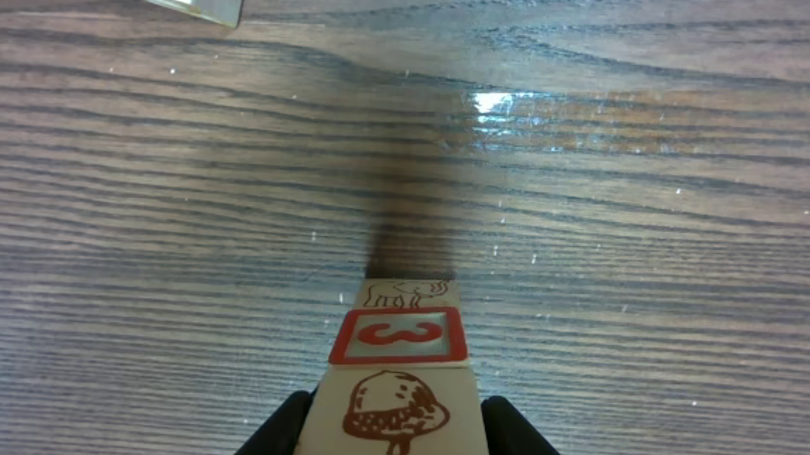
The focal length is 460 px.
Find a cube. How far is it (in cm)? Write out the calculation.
Location: (395, 427)
Opposite edges: (304, 427), (482, 427)
Apparent size = 482 - 304 = 178 px
Actual size ~ 3.0 cm
Distance = focal length * actual size / apparent size = 460 * 3.0 / 178 = 7.8 cm
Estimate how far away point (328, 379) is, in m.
0.09
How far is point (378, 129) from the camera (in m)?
0.14
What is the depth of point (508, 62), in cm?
13.5
